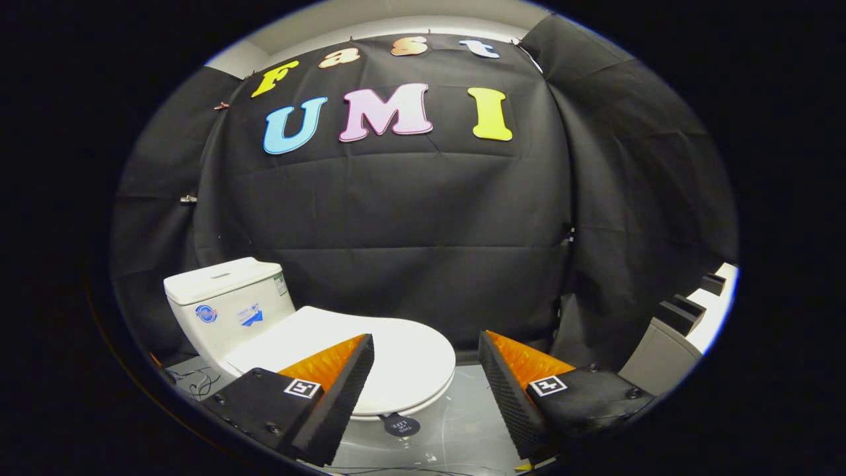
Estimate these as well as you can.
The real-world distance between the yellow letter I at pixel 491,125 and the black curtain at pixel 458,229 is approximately 49.4 cm.
